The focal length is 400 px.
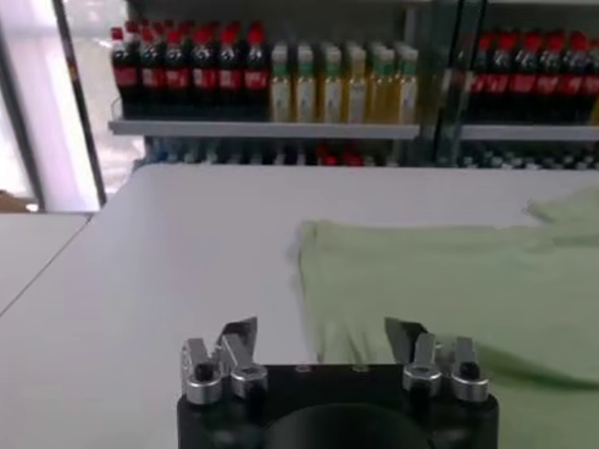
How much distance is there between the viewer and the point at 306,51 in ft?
3.605

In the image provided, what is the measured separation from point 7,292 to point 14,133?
5.756 ft

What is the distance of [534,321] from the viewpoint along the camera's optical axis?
356 mm

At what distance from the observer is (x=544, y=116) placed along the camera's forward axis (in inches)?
46.94

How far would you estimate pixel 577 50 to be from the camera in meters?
1.120

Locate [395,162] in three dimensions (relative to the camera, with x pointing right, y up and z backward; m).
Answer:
(0.316, 0.201, -1.322)

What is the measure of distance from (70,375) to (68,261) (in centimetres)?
16.3

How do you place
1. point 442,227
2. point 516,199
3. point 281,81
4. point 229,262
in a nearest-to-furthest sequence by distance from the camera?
point 229,262 → point 442,227 → point 516,199 → point 281,81

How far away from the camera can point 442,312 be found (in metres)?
0.365

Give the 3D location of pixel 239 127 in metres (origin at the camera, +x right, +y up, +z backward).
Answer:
(-0.170, 0.274, -1.146)

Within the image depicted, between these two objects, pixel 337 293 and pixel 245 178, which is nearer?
pixel 337 293

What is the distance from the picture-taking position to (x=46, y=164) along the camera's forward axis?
6.077 ft

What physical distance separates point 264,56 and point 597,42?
954 mm

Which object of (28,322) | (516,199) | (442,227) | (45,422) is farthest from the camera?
(516,199)

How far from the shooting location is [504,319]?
35.9 cm

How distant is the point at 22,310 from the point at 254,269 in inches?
8.41

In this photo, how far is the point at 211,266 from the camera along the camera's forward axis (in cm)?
42.2

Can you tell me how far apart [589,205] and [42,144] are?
2.028 metres

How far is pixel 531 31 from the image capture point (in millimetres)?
1303

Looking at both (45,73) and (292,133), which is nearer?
(292,133)

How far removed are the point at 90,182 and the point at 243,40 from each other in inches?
46.75

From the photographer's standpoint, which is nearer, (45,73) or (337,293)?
(337,293)

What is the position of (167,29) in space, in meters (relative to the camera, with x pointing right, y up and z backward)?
(-0.378, 0.557, -1.157)
